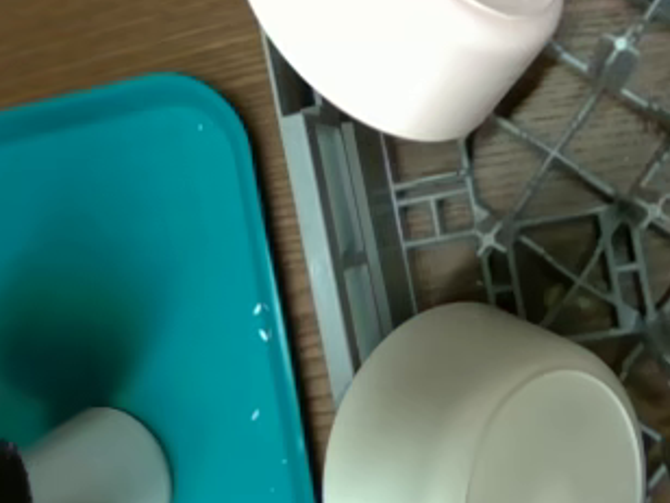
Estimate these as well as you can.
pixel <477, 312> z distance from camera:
256 mm
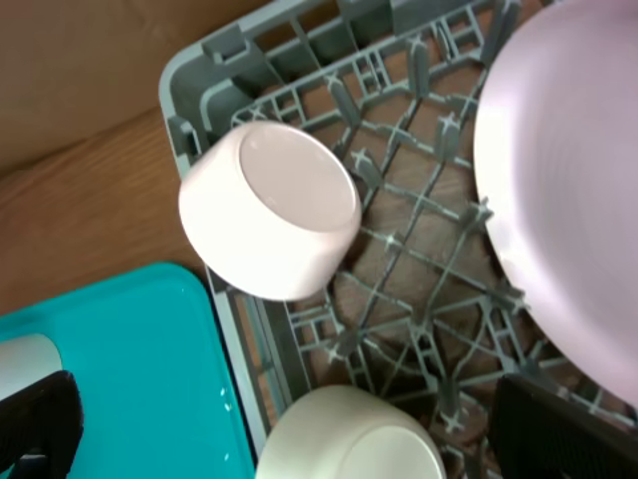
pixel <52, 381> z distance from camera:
82 mm
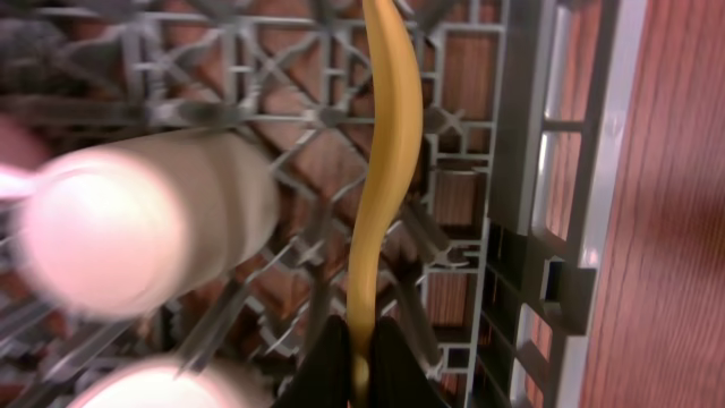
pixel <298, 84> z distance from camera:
210 mm
